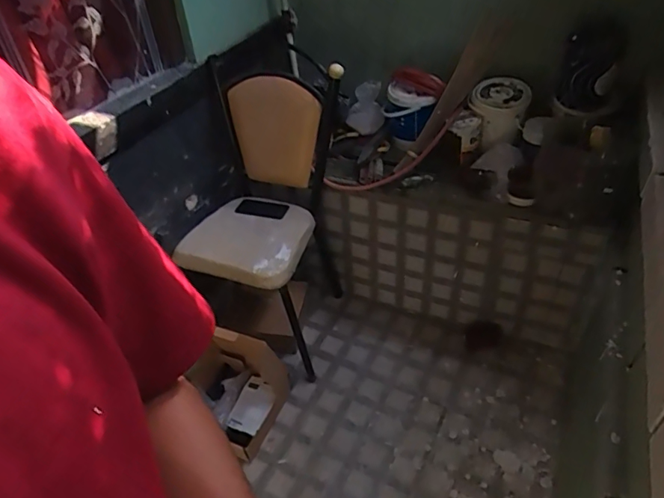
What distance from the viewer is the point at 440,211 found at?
5.035ft

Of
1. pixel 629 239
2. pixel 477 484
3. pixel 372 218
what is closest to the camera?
pixel 629 239

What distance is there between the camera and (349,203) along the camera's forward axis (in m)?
1.618

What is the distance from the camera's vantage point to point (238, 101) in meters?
1.445

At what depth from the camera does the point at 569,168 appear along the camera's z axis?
1.296 m

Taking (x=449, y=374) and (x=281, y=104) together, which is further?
(x=449, y=374)

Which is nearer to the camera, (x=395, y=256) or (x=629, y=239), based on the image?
(x=629, y=239)

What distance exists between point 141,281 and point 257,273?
3.416 feet

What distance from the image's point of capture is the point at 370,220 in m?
1.627

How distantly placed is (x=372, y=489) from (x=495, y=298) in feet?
2.367

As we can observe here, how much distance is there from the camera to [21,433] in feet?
0.597

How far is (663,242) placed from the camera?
0.886m

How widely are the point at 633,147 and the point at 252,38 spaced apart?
3.453 feet

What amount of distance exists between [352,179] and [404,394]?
0.709 m

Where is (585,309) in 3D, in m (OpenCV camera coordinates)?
(0.777, 0.184, 1.527)

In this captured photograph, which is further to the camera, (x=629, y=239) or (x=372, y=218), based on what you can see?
(x=372, y=218)

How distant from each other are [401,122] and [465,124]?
202 mm

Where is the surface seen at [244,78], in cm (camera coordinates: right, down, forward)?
(-24.8, -48.7, 142.3)

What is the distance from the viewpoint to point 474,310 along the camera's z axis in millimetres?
1736

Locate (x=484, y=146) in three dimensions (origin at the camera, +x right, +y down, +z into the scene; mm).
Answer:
(473, -317, 1552)

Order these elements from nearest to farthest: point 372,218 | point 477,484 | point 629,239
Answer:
point 629,239, point 477,484, point 372,218

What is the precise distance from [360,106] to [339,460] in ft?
3.635

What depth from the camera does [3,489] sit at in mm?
172
